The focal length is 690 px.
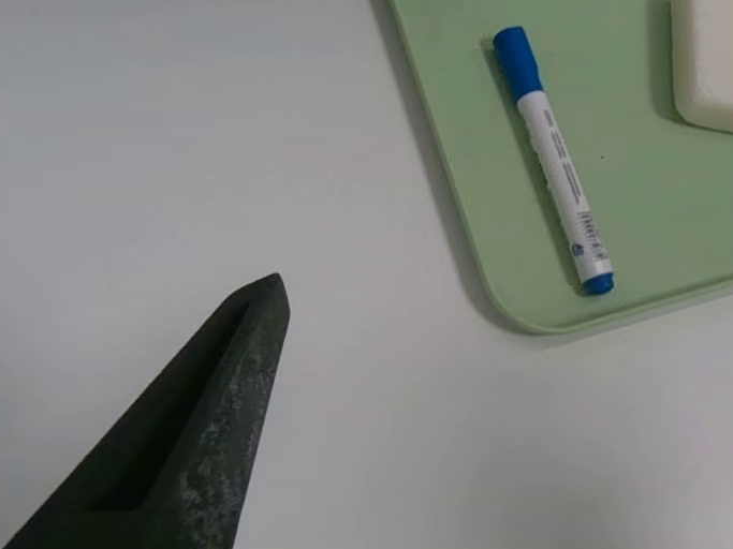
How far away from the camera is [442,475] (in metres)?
0.30

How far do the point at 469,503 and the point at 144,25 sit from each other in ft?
0.88

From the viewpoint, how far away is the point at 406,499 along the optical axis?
29.4 cm

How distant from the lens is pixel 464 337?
0.32 meters

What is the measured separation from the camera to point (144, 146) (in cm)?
33.6

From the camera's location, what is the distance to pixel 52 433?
0.29 metres

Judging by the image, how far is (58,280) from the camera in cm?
31.4

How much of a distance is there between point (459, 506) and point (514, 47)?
227 millimetres

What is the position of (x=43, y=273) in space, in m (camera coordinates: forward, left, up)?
(0.314, 0.132, -0.001)

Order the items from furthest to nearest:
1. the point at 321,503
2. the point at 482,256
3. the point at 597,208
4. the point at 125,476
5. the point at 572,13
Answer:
the point at 572,13 → the point at 597,208 → the point at 482,256 → the point at 321,503 → the point at 125,476

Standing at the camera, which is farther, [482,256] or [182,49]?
[182,49]

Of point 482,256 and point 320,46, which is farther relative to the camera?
point 320,46

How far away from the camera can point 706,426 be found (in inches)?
12.38

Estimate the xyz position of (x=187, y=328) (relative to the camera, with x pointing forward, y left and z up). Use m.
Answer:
(0.311, 0.074, -0.024)

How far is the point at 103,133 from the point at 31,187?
0.04 meters

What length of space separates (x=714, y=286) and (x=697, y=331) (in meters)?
0.03

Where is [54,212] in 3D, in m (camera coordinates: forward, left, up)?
(0.323, 0.130, 0.025)

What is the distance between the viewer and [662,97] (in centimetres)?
37.0

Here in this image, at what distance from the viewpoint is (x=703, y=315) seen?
332 mm

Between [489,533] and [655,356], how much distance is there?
119 mm

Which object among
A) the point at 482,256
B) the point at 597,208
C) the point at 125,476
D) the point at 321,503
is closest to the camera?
the point at 125,476

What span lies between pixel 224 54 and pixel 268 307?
0.870ft
